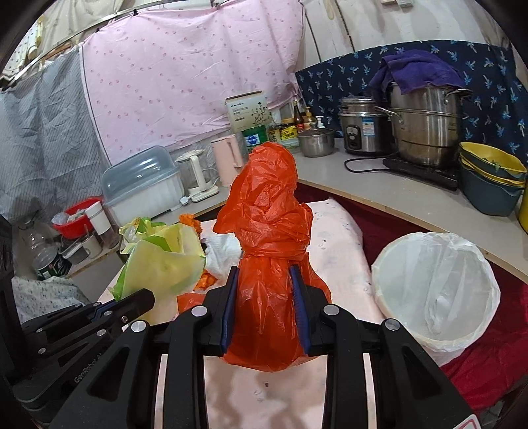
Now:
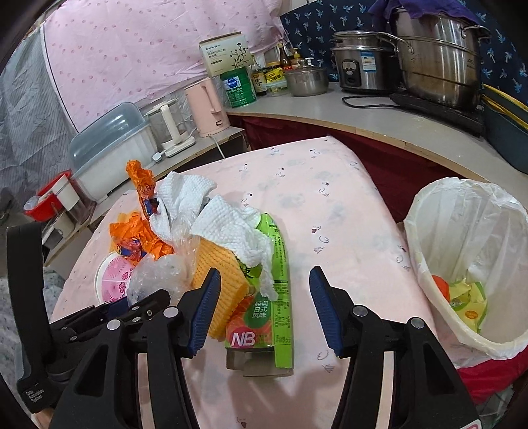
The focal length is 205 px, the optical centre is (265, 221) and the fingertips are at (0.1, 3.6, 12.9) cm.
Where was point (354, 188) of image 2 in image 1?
[343, 244]
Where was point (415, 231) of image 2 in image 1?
[378, 272]
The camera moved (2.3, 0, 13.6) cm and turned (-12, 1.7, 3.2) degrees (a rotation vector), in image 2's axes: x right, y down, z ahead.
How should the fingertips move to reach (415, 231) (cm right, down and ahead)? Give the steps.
Match in image 1: (378, 272)
Lens distortion: too large to triangulate
Depth by eye ≈ 17.1 cm
Right of the camera ≈ 15.6 cm
Down from the camera ≈ 1.0 cm
From the fingertips = (right, down, depth) − fingertips = (15.6, 1.0, 17.1) − (0.1, 3.6, 12.9) = (15.5, -2.6, 4.2) cm
Would the fingertips close on that exact spot? no
